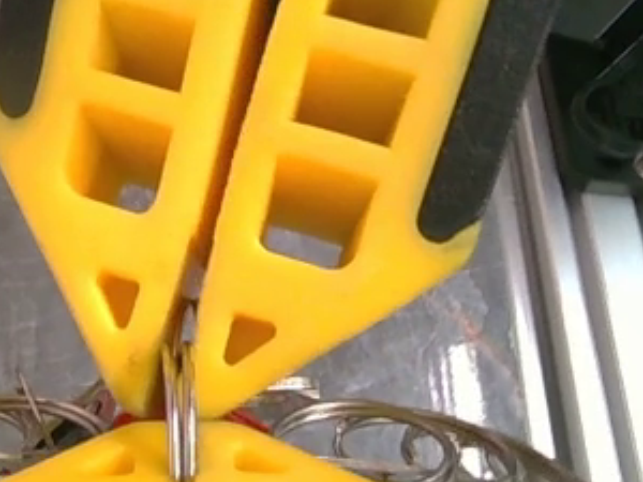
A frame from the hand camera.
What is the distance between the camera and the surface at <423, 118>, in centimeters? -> 8.4 cm
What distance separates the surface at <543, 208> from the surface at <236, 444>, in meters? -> 0.305 m
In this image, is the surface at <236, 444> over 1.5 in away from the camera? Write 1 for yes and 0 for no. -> 1
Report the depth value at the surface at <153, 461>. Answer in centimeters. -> 8.2 cm
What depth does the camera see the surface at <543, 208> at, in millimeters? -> 373 mm
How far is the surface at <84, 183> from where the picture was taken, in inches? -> 3.6 in
